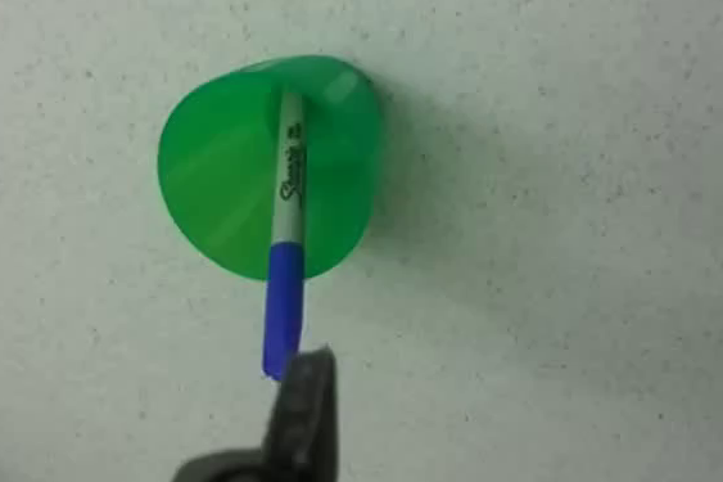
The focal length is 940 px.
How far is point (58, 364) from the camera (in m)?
0.495
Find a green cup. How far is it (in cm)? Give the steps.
Location: (220, 134)
Edge pixels: (159, 174), (377, 162)
Size in the image = sqrt((377 - 159)**2 + (174 - 162)**2) = 218 px
True size ~ 7.7 cm
Depth = focal length * true size / size in the image = 940 * 7.7 / 218 = 33.2 cm
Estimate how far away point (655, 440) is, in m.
0.437
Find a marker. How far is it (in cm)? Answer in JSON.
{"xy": [283, 297], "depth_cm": 30.1}
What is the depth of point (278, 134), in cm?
32.2
